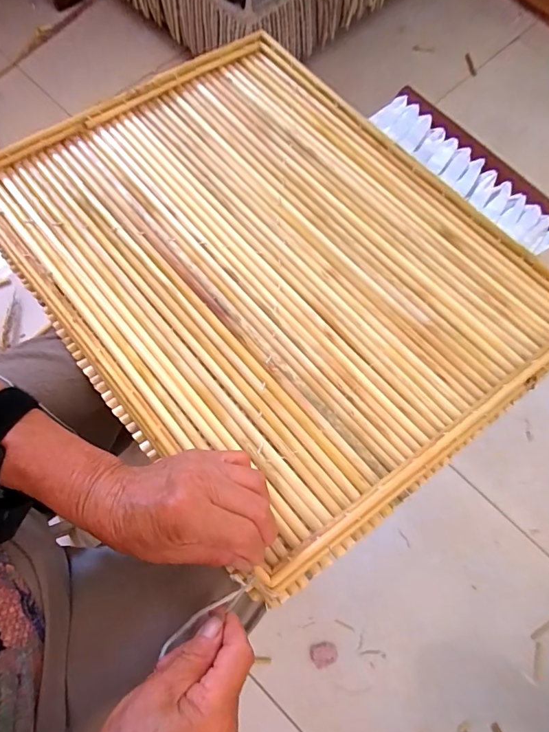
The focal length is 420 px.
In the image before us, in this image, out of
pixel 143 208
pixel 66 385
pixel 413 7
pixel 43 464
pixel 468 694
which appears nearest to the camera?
pixel 43 464

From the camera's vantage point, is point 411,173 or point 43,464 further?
point 411,173

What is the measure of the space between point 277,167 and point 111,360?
253 mm

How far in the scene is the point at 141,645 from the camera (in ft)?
0.903

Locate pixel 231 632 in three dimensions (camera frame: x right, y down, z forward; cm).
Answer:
(-2.7, 17.0, 24.5)

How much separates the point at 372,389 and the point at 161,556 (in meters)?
0.204

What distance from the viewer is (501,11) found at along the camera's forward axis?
1.139m

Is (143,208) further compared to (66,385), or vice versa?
(143,208)

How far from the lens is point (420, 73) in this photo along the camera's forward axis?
3.511ft

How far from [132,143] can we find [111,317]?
0.202 m

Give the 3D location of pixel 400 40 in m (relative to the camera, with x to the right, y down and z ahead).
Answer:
(0.269, -0.692, 1.062)

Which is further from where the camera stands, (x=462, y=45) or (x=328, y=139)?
(x=462, y=45)

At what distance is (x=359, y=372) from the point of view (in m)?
0.353

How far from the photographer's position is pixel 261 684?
1.938 feet

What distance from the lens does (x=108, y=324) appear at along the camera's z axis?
35.9cm

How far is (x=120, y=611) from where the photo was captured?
29.8 cm

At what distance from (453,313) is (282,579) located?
25.7cm

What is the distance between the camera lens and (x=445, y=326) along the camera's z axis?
37.1 centimetres

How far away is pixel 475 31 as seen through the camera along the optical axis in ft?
3.602

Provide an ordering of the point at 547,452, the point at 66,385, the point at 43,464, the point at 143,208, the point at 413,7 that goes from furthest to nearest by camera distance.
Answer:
1. the point at 413,7
2. the point at 547,452
3. the point at 143,208
4. the point at 66,385
5. the point at 43,464

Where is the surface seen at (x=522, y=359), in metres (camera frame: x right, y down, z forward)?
(0.197, -0.001, 0.356)

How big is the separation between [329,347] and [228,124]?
0.266 metres

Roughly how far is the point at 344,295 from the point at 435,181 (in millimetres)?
144
